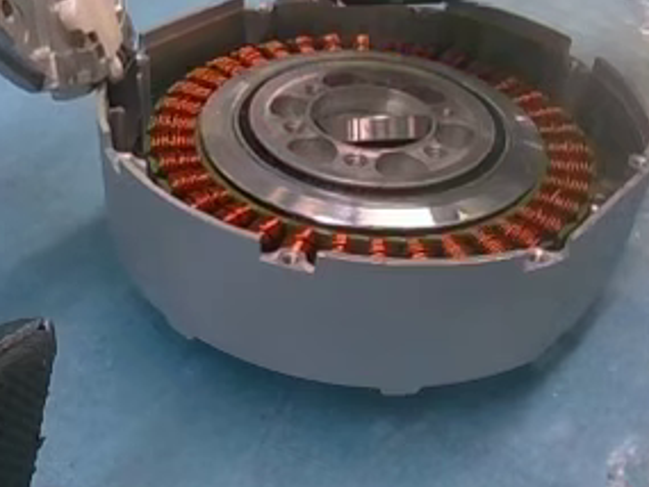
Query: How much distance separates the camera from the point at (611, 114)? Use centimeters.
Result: roughly 17.1cm
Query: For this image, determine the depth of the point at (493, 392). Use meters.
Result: roughly 0.149m
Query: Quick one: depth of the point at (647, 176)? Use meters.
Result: roughly 0.146m
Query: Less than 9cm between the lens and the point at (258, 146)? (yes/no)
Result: no
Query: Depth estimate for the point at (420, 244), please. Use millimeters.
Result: roughly 137mm
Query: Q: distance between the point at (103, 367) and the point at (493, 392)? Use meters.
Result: roughly 0.065m
